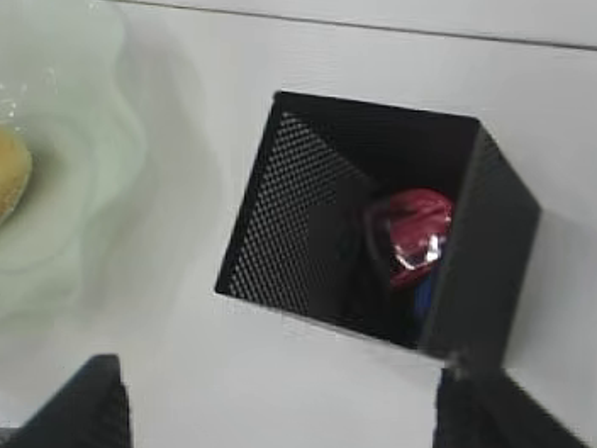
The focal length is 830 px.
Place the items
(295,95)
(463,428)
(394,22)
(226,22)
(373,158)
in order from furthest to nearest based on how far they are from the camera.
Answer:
(226,22) > (394,22) > (373,158) > (295,95) > (463,428)

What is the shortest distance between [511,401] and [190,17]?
367 millimetres

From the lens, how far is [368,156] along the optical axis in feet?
1.029

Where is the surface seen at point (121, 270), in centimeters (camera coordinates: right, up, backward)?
(-8.8, -2.3, -41.4)

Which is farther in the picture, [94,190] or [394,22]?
[94,190]

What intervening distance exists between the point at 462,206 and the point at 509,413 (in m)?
0.147

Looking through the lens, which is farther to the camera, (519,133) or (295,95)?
(519,133)

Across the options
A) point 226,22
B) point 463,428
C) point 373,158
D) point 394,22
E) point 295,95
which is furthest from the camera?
point 226,22

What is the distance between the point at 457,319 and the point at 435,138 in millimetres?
57

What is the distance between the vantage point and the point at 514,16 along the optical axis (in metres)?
0.358

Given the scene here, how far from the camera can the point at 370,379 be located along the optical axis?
345mm

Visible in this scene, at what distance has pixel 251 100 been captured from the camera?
403 millimetres

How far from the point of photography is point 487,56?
0.359m

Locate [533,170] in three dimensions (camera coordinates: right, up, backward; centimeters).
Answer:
(9.5, 2.2, -33.9)

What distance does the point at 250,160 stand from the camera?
0.395 metres

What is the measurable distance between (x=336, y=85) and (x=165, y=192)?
101 mm

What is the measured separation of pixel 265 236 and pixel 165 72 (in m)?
0.181

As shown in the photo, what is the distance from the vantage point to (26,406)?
0.421 m

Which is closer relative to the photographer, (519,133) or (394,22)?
(519,133)

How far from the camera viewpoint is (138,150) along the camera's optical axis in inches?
15.38

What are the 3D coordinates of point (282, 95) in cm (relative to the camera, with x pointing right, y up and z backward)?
(-0.5, 4.2, -27.3)

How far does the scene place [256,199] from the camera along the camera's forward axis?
0.904ft

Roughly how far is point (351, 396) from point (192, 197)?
0.126 m
